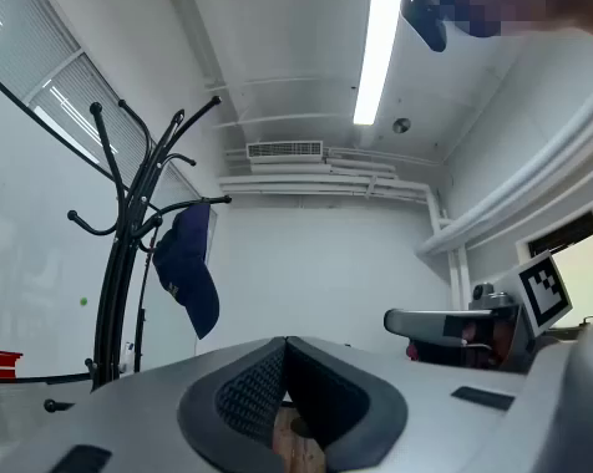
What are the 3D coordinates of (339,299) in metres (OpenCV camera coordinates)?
(0.528, 0.765, 2.196)

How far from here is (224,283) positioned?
7.648 feet

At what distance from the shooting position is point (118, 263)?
0.865ft

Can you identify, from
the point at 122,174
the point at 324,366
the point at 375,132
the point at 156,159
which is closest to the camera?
the point at 324,366

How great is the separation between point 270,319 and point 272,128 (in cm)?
243.9

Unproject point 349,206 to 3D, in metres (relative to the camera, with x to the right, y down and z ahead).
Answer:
(0.771, -0.447, 2.685)

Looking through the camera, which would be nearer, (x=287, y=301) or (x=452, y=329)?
(x=452, y=329)

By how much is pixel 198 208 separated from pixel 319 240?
7.213 ft

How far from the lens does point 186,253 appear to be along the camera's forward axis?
1.046 ft

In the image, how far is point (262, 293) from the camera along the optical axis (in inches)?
89.20

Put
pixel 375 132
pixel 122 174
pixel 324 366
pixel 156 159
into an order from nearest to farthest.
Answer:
pixel 324 366, pixel 156 159, pixel 122 174, pixel 375 132

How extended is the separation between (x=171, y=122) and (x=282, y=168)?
192.0 centimetres

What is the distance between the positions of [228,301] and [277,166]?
5.980 ft

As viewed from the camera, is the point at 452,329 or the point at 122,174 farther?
the point at 122,174

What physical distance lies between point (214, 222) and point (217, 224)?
0.191ft

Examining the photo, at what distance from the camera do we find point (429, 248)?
6.992 feet

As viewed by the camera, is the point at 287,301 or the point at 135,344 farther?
the point at 287,301

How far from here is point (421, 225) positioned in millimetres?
2509

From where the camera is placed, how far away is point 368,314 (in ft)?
6.917

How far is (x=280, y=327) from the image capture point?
6.883 ft

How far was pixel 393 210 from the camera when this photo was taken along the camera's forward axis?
2.620m

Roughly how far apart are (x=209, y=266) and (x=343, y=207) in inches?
79.53

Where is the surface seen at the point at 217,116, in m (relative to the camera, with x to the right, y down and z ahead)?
(-1.026, -1.607, 2.144)
